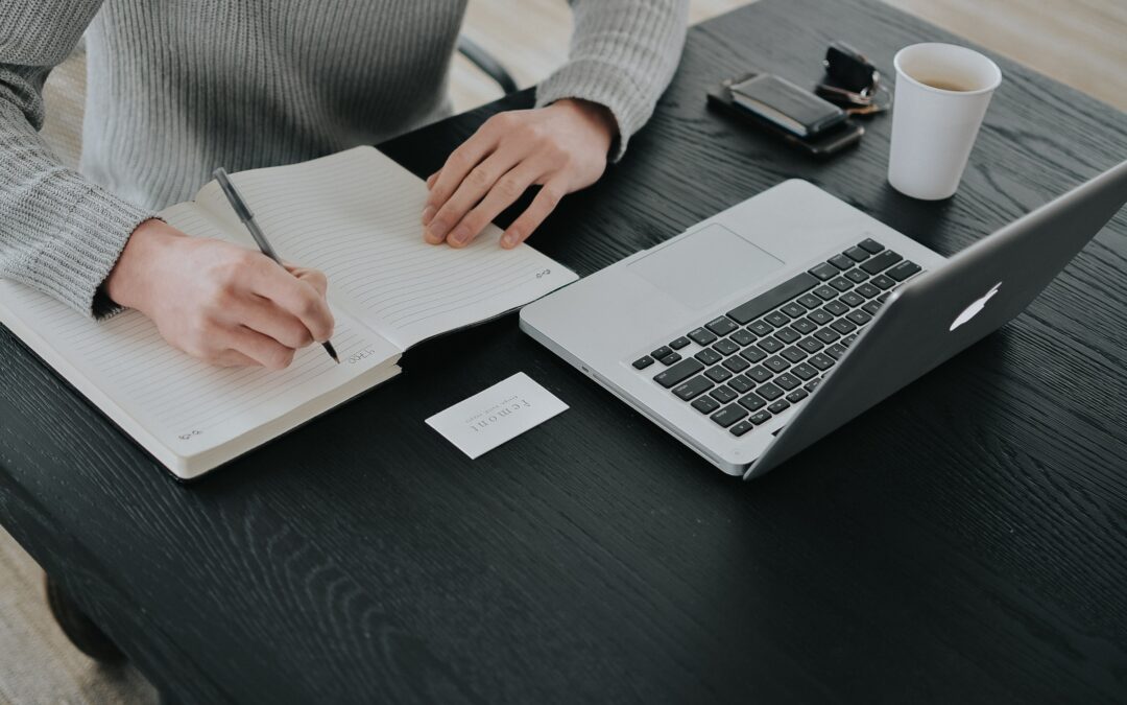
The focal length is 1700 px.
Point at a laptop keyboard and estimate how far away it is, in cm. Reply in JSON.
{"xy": [777, 339], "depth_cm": 119.4}
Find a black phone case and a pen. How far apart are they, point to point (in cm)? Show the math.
Black phone case: pixel (762, 124), depth ≈ 146.0 cm
Pen: pixel (255, 233), depth ≈ 117.7 cm
Gap in the image plane ≈ 40.1 cm
Depth gap = 146.0 − 117.7 = 28.3 cm
Straight-line distance = √(gap in the image plane² + depth gap²) = √(40.1² + 28.3²) = 49.1 cm
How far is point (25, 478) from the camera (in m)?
1.077
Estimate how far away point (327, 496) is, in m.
1.085
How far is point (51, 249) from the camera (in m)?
1.173
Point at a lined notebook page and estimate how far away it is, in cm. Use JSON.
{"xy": [385, 244], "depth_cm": 127.6}
